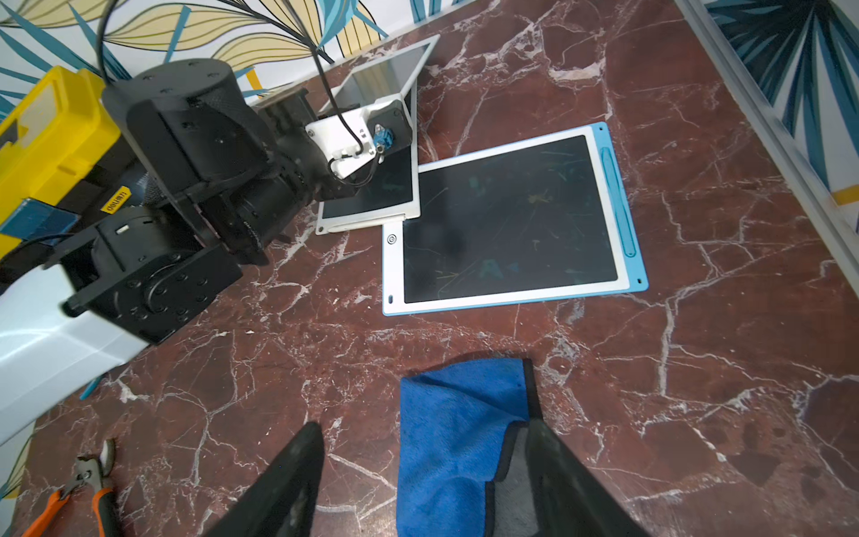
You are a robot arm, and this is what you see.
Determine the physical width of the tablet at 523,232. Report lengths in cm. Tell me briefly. Roughly 18.8 cm.
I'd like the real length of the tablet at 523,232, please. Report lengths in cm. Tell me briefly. Estimated 28.8 cm.
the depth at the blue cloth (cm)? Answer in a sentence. The blue cloth sits about 29.8 cm away.
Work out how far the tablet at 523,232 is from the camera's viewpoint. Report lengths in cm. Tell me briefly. 35.2 cm, roughly.
